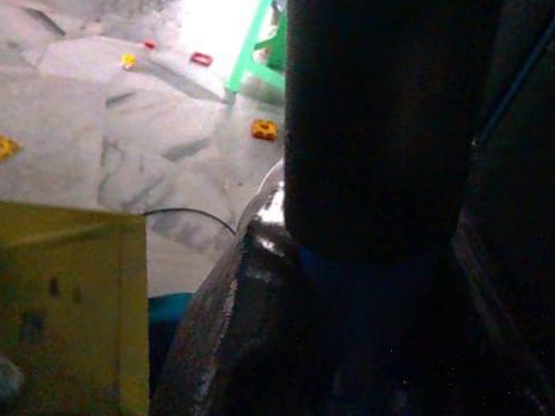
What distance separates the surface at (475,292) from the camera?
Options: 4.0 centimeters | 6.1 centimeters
6.1 centimeters
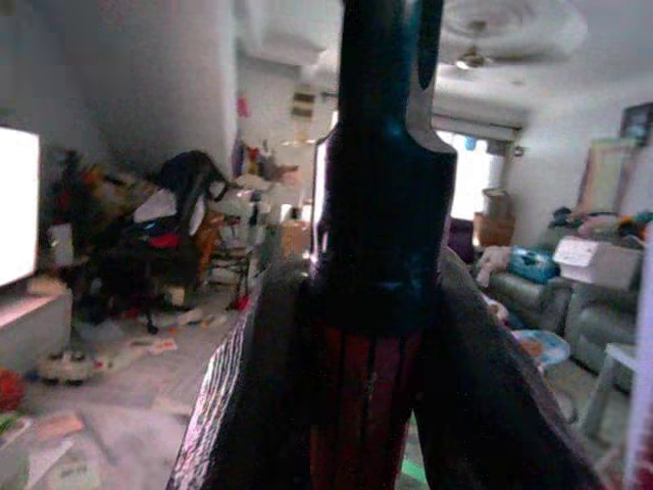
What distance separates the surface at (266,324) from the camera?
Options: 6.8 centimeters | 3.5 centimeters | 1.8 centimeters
6.8 centimeters
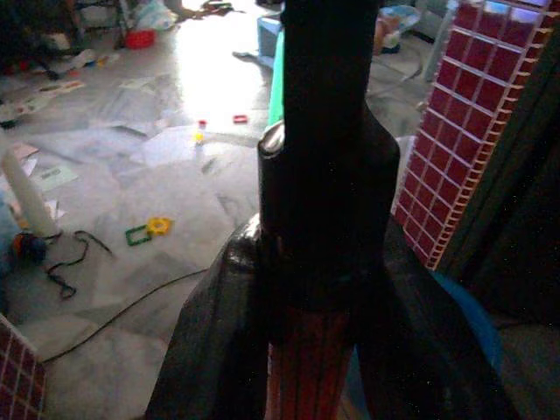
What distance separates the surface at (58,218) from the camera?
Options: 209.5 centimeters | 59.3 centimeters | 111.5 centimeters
111.5 centimeters
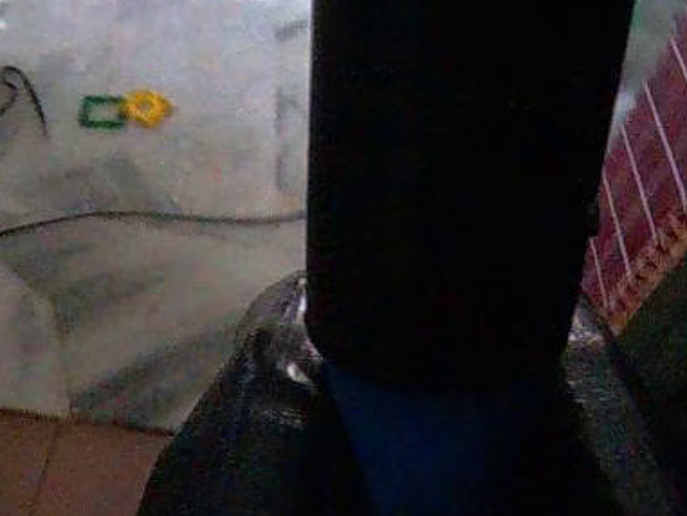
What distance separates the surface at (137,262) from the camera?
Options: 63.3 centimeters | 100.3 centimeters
100.3 centimeters
